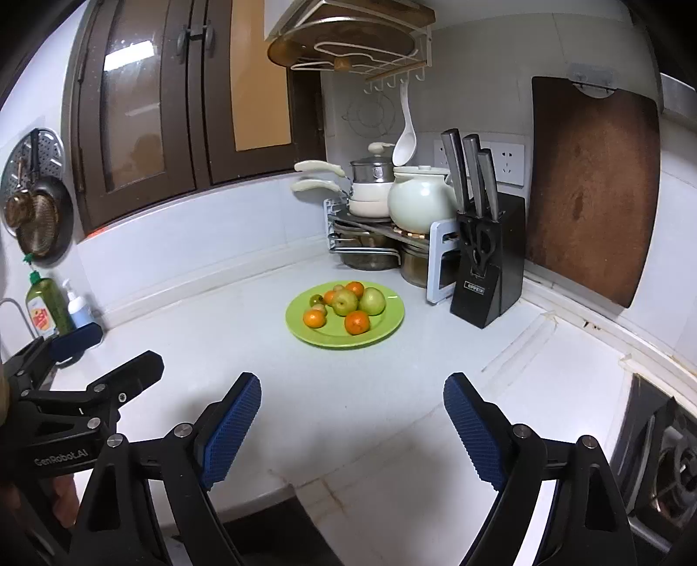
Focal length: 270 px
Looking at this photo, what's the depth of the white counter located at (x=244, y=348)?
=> 0.438 m
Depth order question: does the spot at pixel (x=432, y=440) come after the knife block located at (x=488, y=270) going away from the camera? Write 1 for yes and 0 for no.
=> 0
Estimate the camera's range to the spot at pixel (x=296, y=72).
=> 0.575 m
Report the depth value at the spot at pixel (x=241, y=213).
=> 0.632 m
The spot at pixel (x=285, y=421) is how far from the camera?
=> 0.309 m
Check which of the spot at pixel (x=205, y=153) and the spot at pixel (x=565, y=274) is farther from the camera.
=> the spot at pixel (x=205, y=153)
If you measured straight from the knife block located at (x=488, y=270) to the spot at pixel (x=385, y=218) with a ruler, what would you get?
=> 0.291 m
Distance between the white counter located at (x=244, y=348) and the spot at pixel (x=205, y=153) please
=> 0.532 m
